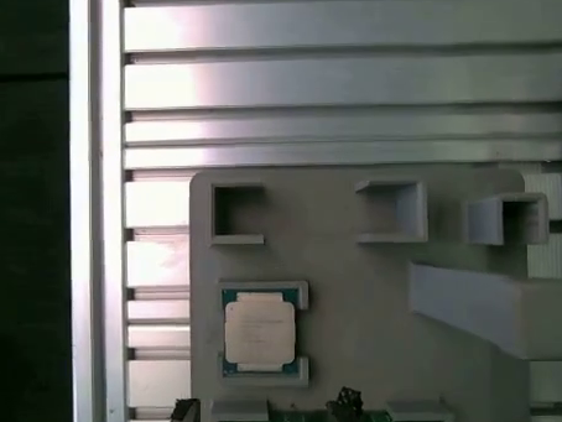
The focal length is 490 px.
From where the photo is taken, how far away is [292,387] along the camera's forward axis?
0.315m

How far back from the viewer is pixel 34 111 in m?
1.148

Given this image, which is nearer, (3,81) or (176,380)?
(176,380)

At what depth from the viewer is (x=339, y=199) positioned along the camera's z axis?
0.324m

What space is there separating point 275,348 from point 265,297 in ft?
0.104

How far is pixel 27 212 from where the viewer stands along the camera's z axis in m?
1.133

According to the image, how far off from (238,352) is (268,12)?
224 millimetres

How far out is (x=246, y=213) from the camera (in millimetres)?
320

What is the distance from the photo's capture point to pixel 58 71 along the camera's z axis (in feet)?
3.789

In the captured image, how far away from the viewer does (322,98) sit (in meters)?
0.333

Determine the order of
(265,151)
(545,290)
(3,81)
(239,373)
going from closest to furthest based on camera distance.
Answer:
1. (545,290)
2. (239,373)
3. (265,151)
4. (3,81)

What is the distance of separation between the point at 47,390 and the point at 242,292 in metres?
1.035

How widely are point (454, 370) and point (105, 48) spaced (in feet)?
1.033

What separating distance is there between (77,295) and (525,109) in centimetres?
32.3

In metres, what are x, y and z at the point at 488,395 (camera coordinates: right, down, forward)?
(0.133, 0.119, 0.324)

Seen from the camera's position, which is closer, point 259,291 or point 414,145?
point 259,291

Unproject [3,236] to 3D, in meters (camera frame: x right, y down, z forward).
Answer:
(-0.674, 0.062, 1.127)

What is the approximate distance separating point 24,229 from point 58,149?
21.2 centimetres

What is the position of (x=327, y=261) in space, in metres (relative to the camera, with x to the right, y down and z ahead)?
(0.029, 0.033, 0.321)

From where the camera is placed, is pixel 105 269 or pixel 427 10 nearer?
pixel 105 269

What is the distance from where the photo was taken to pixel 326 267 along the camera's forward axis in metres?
0.321

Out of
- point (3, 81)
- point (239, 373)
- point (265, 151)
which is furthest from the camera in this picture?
point (3, 81)

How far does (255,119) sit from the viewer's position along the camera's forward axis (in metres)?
0.331
